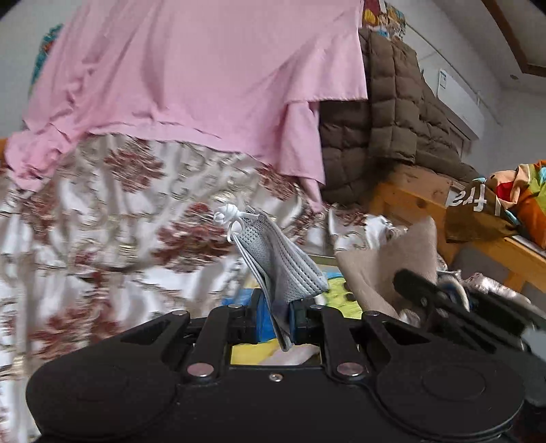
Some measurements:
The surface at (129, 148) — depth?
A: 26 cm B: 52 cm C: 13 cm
B: 52 cm
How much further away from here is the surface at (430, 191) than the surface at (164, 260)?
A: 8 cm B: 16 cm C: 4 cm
B: 16 cm
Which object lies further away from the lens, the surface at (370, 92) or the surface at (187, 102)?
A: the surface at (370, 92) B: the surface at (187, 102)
B: the surface at (187, 102)
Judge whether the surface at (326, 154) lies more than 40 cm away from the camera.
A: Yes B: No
A: Yes
